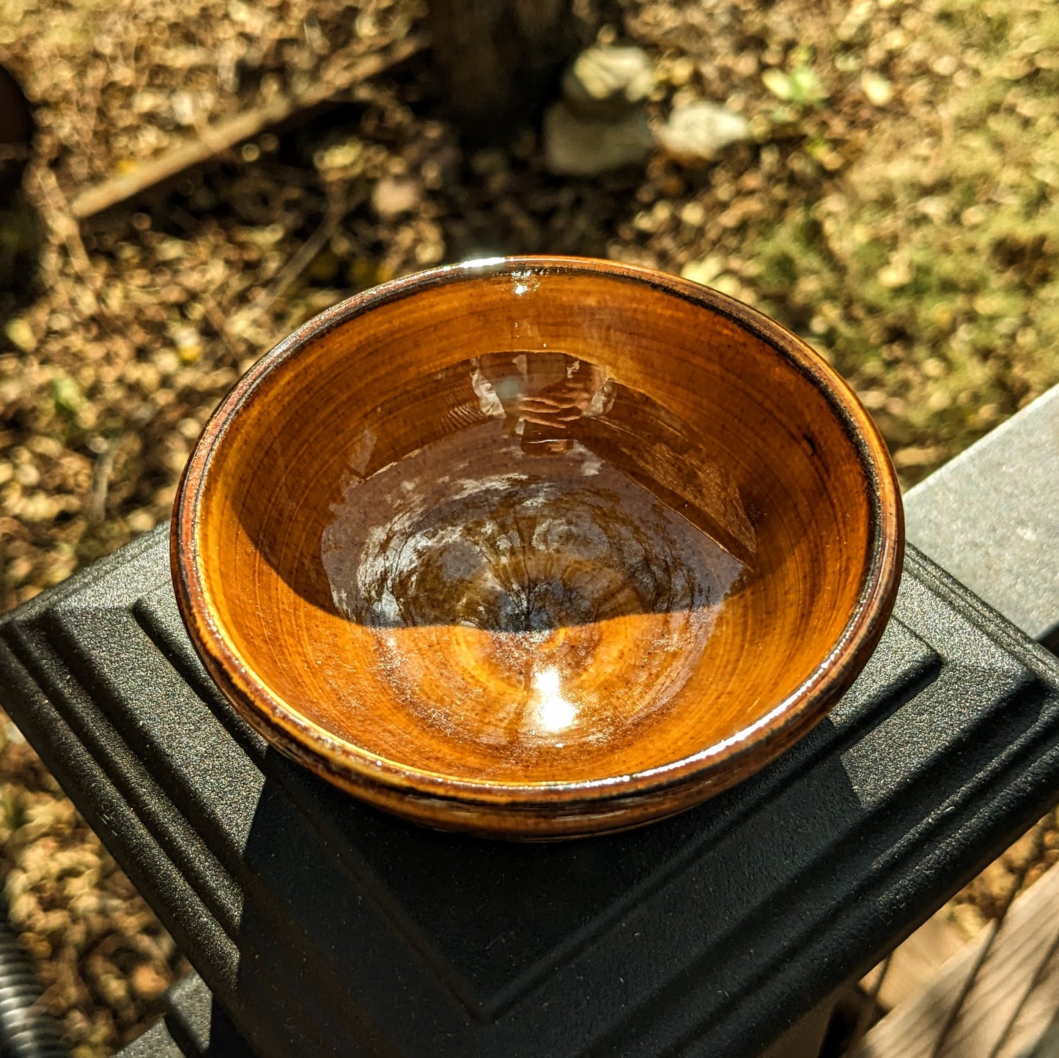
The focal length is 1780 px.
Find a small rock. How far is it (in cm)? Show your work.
Position in the image: (593, 142)
Edges: (544, 143), (650, 139)
Size in pixels = √((650 − 544)² + (143 − 139)²) = 106 px
Actual size ≈ 12.4 cm
Distance from the camera = focal length × actual size / size in pixels = 1780 × 12.4 / 106 = 208.2 cm
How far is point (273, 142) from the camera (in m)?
2.132
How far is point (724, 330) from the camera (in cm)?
109.1
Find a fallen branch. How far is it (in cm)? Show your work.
Position in the image: (232, 135)
Edges: (70, 211), (426, 39)
Size in pixels = √((426 − 70)² + (211 − 39)²) = 395 px
Actual size ≈ 46.5 cm
Distance from the camera = focal length × actual size / size in pixels = 1780 × 46.5 / 395 = 209.5 cm
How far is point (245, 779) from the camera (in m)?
1.144
